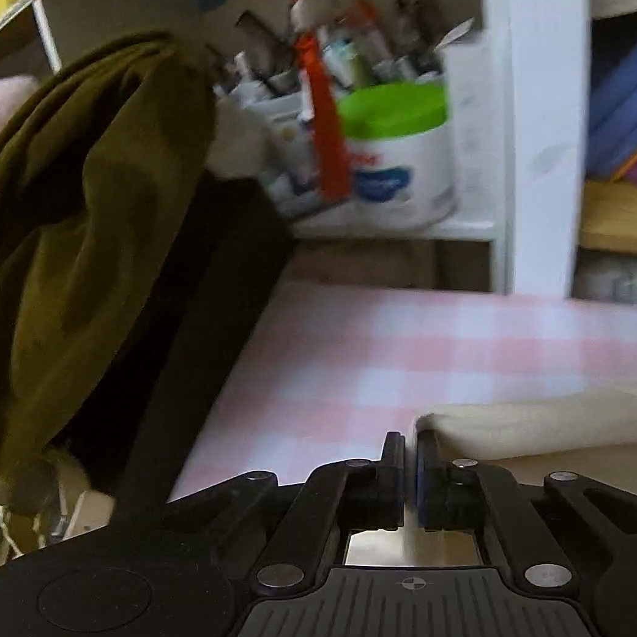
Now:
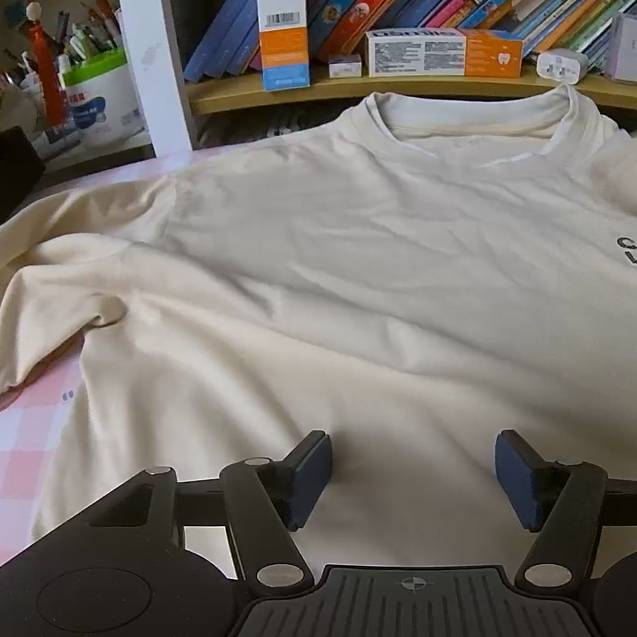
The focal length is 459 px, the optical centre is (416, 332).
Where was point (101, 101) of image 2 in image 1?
[404, 172]
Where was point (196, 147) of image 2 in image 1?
[569, 292]
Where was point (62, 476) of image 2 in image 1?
out of view
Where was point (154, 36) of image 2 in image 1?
[559, 131]
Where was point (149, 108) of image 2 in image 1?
[521, 229]
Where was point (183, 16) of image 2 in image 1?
hidden
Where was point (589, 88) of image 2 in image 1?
out of view
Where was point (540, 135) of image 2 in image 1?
out of view
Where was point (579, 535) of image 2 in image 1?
on the gripper
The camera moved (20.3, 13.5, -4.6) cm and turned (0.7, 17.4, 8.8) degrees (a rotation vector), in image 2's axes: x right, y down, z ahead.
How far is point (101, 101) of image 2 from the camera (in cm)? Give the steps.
Same point in image 1: (404, 172)
Lens distortion: too large to triangulate
Depth by eye: about 33.9 cm
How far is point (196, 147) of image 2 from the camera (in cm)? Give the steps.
Same point in image 1: (569, 292)
Lens distortion: too large to triangulate
Depth by eye: about 35.4 cm
